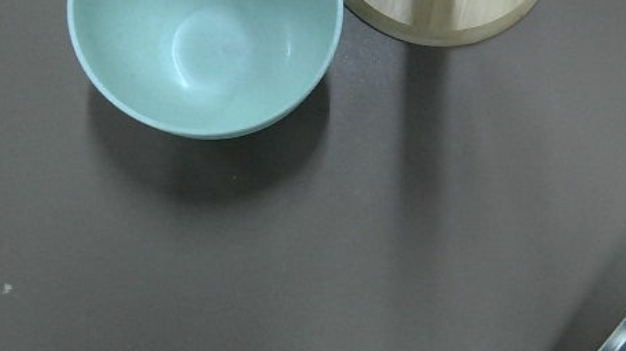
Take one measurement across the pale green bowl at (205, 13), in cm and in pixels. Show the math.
Physical size ≈ 13.3 cm
Edges: (67, 13), (342, 13)
Size in pixels = 342 − 67 = 275 px
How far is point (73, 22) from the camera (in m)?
0.31
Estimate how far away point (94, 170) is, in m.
0.35
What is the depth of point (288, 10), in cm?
35.2
